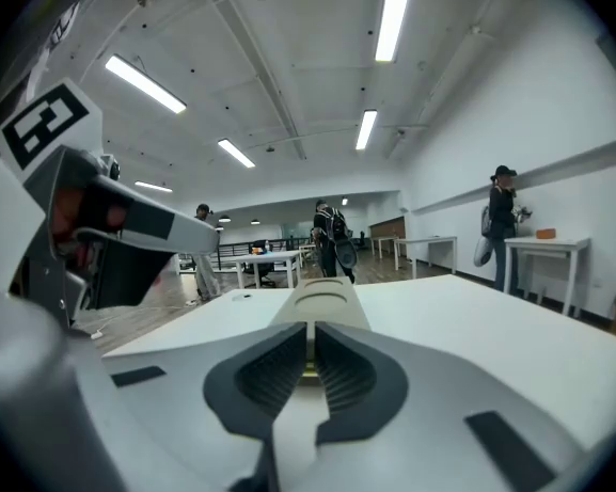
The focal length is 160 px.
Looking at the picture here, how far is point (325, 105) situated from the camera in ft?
7.917

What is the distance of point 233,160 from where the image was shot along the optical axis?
4.200 meters

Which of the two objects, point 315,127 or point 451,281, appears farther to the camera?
point 315,127

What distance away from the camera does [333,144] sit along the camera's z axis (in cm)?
374.5

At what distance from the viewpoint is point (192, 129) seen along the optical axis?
261.4 centimetres

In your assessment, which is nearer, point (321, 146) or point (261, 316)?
point (261, 316)

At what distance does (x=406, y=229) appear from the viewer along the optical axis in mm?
4150

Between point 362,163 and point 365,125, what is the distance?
2036 mm

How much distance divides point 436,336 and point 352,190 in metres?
4.553

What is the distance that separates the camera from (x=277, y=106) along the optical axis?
2271 mm

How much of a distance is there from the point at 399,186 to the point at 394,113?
2.109 metres

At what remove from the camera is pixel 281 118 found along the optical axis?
2.630 metres

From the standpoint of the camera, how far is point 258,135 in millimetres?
3286

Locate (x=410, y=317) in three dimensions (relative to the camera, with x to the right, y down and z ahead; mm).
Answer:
(204, 144, 275)

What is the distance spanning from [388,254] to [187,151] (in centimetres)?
713.0

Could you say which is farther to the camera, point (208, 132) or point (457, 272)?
point (208, 132)

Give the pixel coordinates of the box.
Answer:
[325,297]

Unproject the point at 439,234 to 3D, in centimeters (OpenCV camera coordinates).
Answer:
(284.0, -24.6, 290.8)
